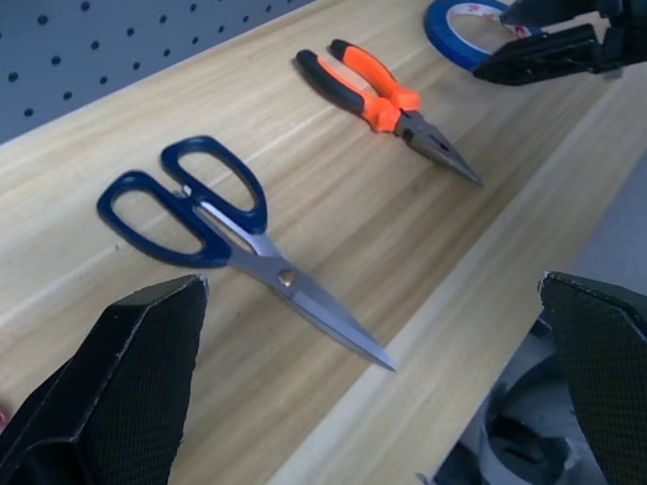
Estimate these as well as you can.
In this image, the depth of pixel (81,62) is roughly 29 centimetres.
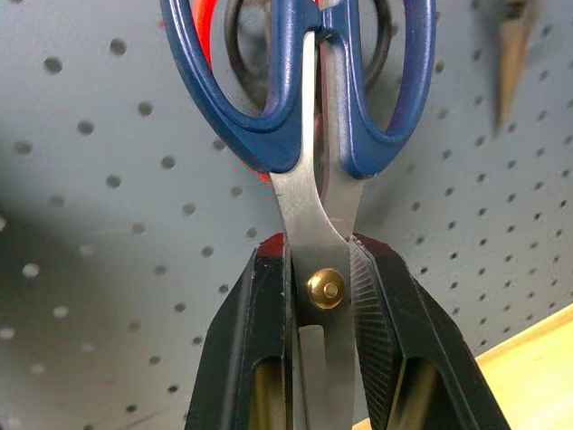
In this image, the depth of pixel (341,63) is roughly 9 centimetres.
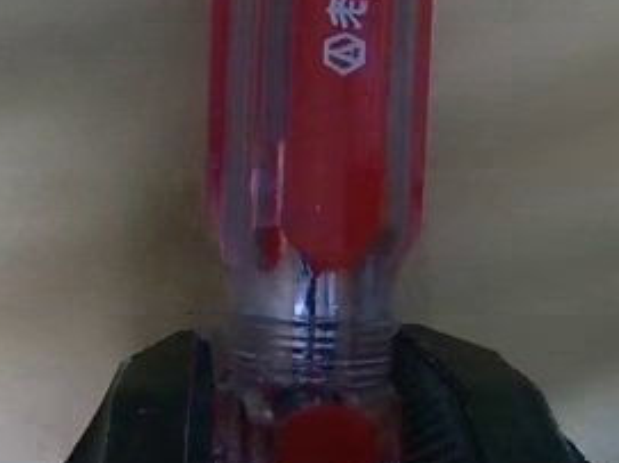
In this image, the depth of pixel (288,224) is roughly 9 centimetres.
